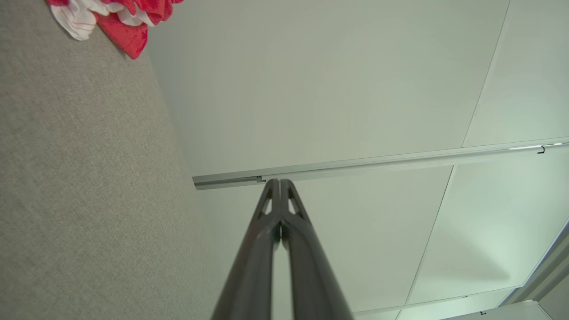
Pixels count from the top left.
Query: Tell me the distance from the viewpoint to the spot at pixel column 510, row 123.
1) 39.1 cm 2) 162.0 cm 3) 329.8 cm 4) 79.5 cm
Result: 4)
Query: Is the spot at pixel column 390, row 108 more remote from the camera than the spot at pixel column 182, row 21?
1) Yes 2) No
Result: 1)
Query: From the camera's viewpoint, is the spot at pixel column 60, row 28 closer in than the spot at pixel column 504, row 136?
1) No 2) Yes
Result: 2)
